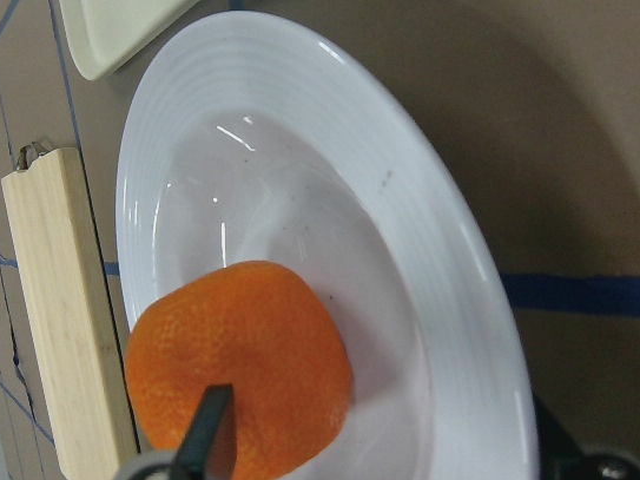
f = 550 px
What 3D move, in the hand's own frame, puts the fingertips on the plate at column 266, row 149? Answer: left 3.2cm, up 7.4cm, forward 4.2cm
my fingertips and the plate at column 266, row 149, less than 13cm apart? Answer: yes
